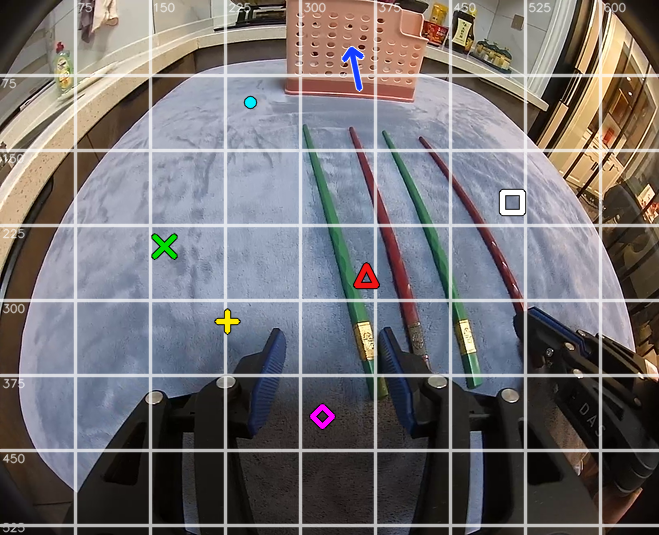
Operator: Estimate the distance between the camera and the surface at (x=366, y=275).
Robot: 5.7 inches.
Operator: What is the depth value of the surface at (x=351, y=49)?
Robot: 8.9 inches.
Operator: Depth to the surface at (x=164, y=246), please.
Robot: 5.6 inches.
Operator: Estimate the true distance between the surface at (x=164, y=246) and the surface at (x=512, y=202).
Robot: 11.8 inches.
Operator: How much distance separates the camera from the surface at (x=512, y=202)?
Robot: 7.7 inches.
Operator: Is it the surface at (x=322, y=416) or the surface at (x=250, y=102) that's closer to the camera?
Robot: The surface at (x=322, y=416).
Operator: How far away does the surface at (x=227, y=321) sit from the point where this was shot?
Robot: 4.9 inches.
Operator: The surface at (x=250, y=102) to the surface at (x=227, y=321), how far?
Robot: 10.8 inches.
